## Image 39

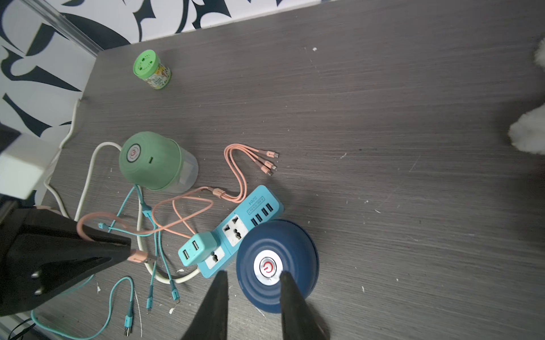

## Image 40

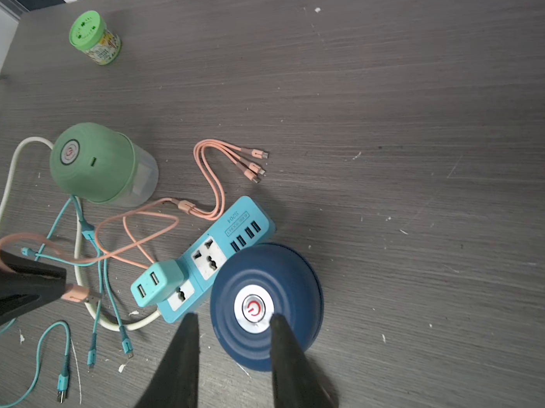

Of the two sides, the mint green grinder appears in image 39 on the left.
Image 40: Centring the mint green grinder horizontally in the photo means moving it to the right.
